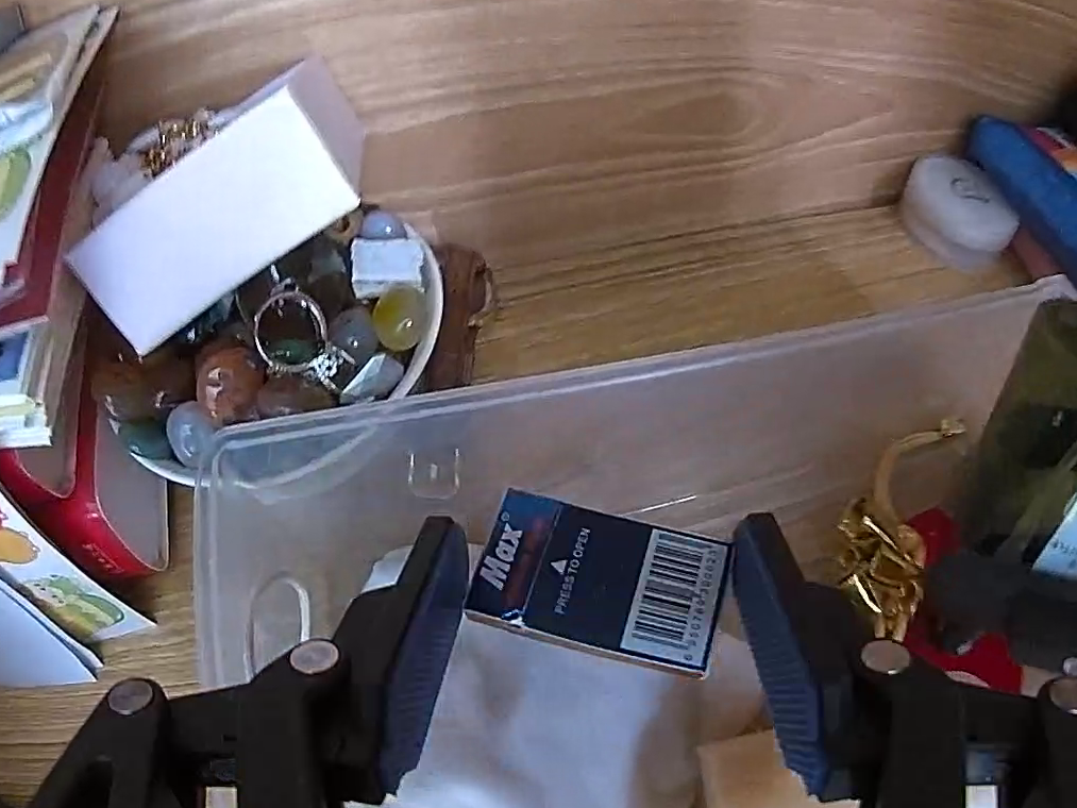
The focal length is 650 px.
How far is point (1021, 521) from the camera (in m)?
0.110
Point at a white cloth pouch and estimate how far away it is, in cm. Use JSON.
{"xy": [540, 755], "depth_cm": 11.3}
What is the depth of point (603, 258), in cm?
27.4
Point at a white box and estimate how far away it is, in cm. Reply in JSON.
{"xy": [221, 213], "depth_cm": 12.5}
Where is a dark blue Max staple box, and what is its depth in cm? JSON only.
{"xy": [599, 595], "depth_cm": 11.3}
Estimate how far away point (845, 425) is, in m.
0.203
